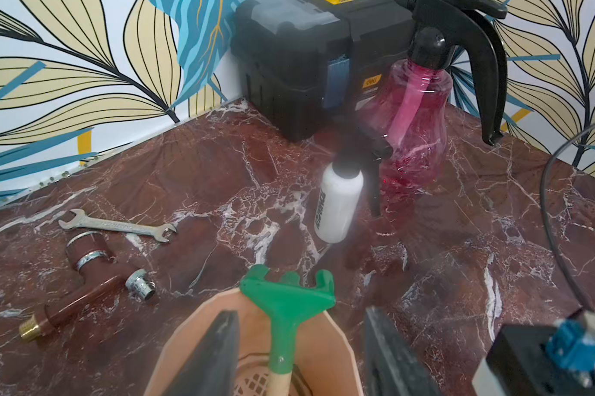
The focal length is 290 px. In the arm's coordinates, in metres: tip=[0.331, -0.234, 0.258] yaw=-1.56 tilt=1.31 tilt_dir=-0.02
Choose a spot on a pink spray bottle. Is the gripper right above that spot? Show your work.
Pink spray bottle: at (415, 114)
Where the gripper would land: below the image
Gap right in the image: about 0.163 m
Gap up in the image: about 0.280 m
Image right, in the arm's axes = (cos(yaw), sin(yaw)) = (cos(-1.56), sin(-1.56)) = (0.011, -1.000)
Image up, in the arm's axes = (-sin(yaw), cos(yaw)) = (1.000, 0.011)
Move = gap right * image right + gap up * image up = 0.163 * (0.011, -1.000) + 0.280 * (1.000, 0.011) = (0.282, -0.160) m
Target = tip + move = (0.331, -0.234) + (0.282, -0.160) = (0.613, -0.394) m
Length of the move = sqrt(0.282^2 + (-0.160)^2) = 0.324 m
Lined up (within 0.02 m)? 0.324 >= 0.02, so no
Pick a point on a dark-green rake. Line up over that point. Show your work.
Dark-green rake: at (287, 301)
Where the gripper would land: below the image
Gap right in the image: about 0.003 m
Gap up in the image: about 0.056 m
Image right, in the arm's axes = (cos(yaw), sin(yaw)) = (cos(-1.56), sin(-1.56)) = (0.011, -1.000)
Image up, in the arm's axes = (-sin(yaw), cos(yaw)) = (1.000, 0.011)
Move = gap right * image right + gap up * image up = 0.003 * (0.011, -1.000) + 0.056 * (1.000, 0.011) = (0.056, -0.002) m
Target = tip + move = (0.331, -0.234) + (0.056, -0.002) = (0.387, -0.236) m
Length of the move = sqrt(0.056^2 + (-0.002)^2) = 0.056 m
Lined up already (within 0.02 m)? 0.056 >= 0.02, so no
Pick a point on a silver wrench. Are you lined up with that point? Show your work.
Silver wrench: at (116, 224)
Where the gripper would land: below the image
Gap right in the image: about -0.218 m
Gap up in the image: about 0.191 m
Image right, in the arm's axes = (cos(yaw), sin(yaw)) = (cos(-1.56), sin(-1.56)) = (0.011, -1.000)
Image up, in the arm's axes = (-sin(yaw), cos(yaw)) = (1.000, 0.011)
Move = gap right * image right + gap up * image up = -0.218 * (0.011, -1.000) + 0.191 * (1.000, 0.011) = (0.189, 0.220) m
Target = tip + move = (0.331, -0.234) + (0.189, 0.220) = (0.520, -0.014) m
Length of the move = sqrt(0.189^2 + 0.220^2) = 0.290 m
Lined up (within 0.02 m)? 0.290 >= 0.02, so no
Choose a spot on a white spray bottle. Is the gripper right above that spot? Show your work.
White spray bottle: at (336, 203)
Where the gripper would land: below the image
Gap right in the image: about 0.060 m
Gap up in the image: about 0.181 m
Image right, in the arm's axes = (cos(yaw), sin(yaw)) = (cos(-1.56), sin(-1.56)) = (0.011, -1.000)
Image up, in the arm's axes = (-sin(yaw), cos(yaw)) = (1.000, 0.011)
Move = gap right * image right + gap up * image up = 0.060 * (0.011, -1.000) + 0.181 * (1.000, 0.011) = (0.182, -0.058) m
Target = tip + move = (0.331, -0.234) + (0.182, -0.058) = (0.513, -0.292) m
Length of the move = sqrt(0.182^2 + (-0.058)^2) = 0.191 m
Lined up (within 0.02 m)? 0.191 >= 0.02, so no
